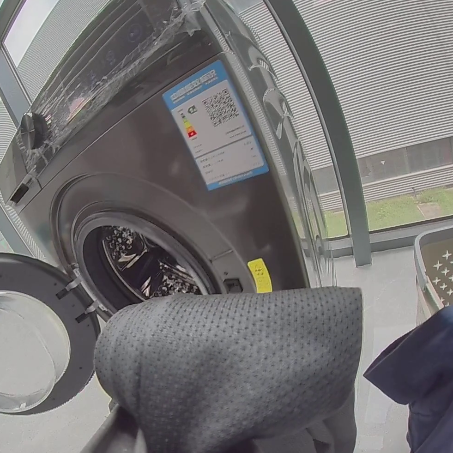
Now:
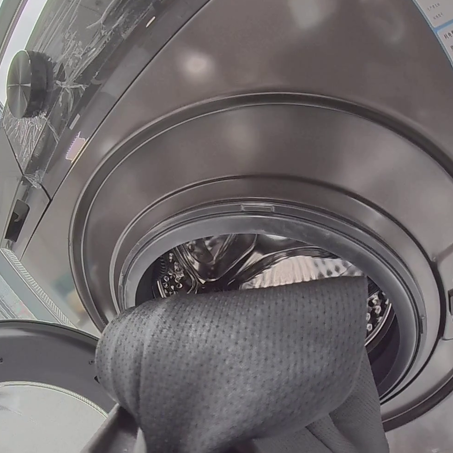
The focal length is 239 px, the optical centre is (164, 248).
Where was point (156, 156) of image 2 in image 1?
[91, 184]
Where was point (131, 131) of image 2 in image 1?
[80, 173]
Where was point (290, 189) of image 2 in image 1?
[141, 212]
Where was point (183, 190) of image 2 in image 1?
[102, 202]
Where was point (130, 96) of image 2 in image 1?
[79, 158]
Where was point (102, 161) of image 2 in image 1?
[68, 180]
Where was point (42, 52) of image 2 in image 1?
[41, 116]
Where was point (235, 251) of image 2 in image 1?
hidden
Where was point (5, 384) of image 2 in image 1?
[0, 292]
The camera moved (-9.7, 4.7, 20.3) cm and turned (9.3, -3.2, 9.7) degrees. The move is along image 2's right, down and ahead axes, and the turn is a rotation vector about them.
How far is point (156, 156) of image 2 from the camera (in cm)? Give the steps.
Match in image 1: (91, 184)
Lens distortion: small
With the camera's turn undone = (91, 184) rotated by (-9.3, 3.2, -9.7) degrees = (101, 236)
Shift in y = 236 - 156 = 80 px
Pixels from centre = 236 - 248 = -12 px
Depth = (focal length * move down - pixels from centre * move ahead) / shift = (239 * 4.7 - (-12) * 20.3) / 80 = (1123.3 - (-243.6)) / 80 = 1366.9 / 80 = 17.1 cm
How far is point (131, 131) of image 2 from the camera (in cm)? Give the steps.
Match in image 1: (80, 173)
Lens distortion: too large to triangulate
Estimated depth ≈ 15.8 cm
